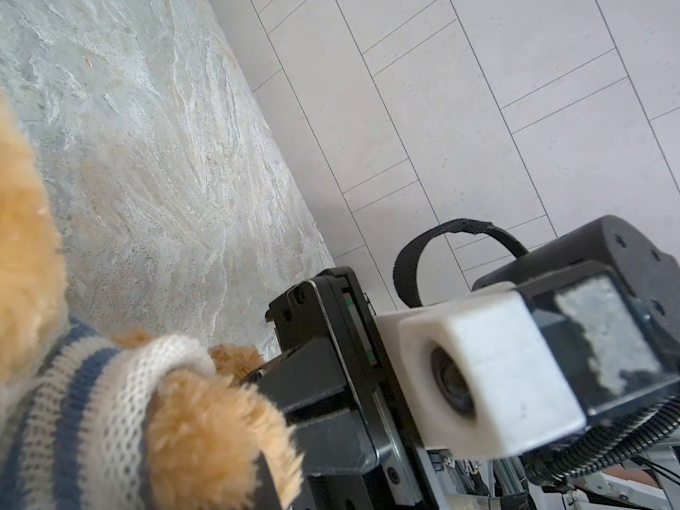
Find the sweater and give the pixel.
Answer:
(75,452)

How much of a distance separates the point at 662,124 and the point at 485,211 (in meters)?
0.21

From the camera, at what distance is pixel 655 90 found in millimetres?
615

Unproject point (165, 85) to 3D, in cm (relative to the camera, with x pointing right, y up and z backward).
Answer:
(-21.1, 19.2, -42.6)

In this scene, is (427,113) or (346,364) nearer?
(346,364)

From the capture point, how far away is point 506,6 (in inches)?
24.07

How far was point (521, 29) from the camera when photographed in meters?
0.62

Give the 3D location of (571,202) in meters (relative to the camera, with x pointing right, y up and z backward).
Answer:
(0.319, 0.071, -0.670)

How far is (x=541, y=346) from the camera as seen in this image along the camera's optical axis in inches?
4.30

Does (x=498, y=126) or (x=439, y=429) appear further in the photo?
(x=498, y=126)

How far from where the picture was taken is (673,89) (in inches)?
24.09

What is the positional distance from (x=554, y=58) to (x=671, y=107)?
0.14 metres

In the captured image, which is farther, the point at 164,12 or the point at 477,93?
the point at 477,93

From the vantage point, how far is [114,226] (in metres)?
0.29

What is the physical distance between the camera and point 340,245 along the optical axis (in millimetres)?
757

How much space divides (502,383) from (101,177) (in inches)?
12.81

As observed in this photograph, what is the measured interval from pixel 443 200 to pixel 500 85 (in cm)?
17.1

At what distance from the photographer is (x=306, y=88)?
68.7cm
